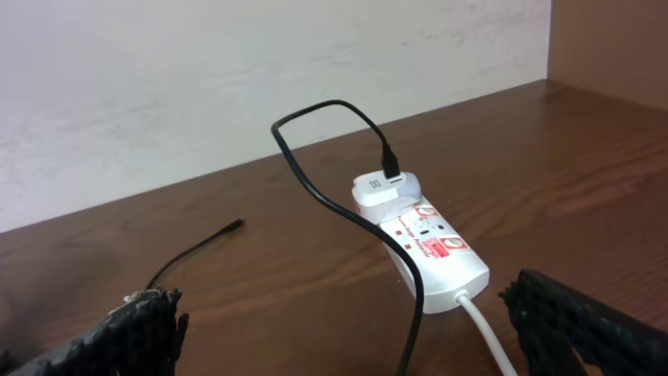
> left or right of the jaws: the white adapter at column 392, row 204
right
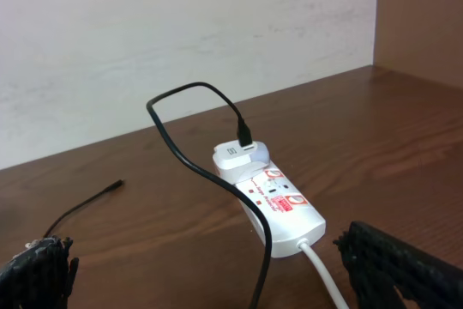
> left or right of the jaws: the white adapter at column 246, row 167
right
